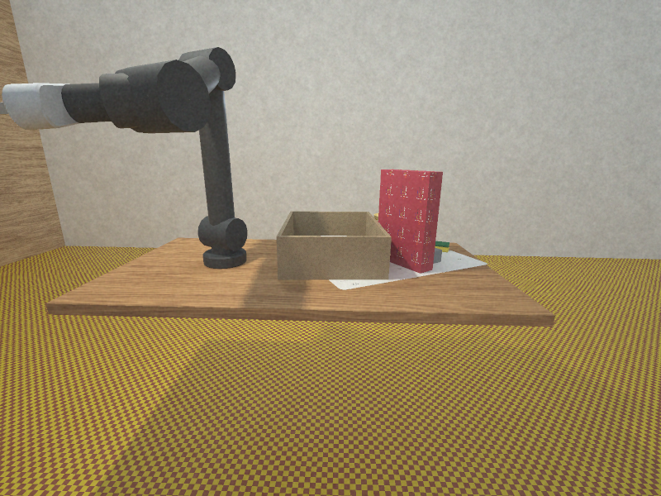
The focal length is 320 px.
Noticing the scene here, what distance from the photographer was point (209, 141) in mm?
850

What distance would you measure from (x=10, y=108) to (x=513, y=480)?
60.07 inches

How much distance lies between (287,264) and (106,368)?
53.72 inches

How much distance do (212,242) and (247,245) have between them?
25.7 centimetres

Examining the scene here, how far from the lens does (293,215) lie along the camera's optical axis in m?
1.197

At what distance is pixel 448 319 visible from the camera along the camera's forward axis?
0.688 meters

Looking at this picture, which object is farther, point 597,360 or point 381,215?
point 597,360

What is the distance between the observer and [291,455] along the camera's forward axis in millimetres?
1127

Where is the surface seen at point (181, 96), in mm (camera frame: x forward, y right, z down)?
(465, -219, -223)

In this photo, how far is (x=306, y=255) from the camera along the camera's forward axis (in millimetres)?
835

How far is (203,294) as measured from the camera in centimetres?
75.6

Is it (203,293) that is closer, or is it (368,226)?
(203,293)

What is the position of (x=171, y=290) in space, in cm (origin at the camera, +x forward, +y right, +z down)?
(77.7, -39.1, 10.5)

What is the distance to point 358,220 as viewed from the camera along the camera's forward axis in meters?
1.210

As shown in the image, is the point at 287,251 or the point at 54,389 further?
the point at 54,389

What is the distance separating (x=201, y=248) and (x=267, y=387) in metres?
0.740

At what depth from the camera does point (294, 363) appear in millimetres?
1632

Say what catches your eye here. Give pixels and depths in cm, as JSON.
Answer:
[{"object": "box", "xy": [411, 216], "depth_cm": 90.8}]
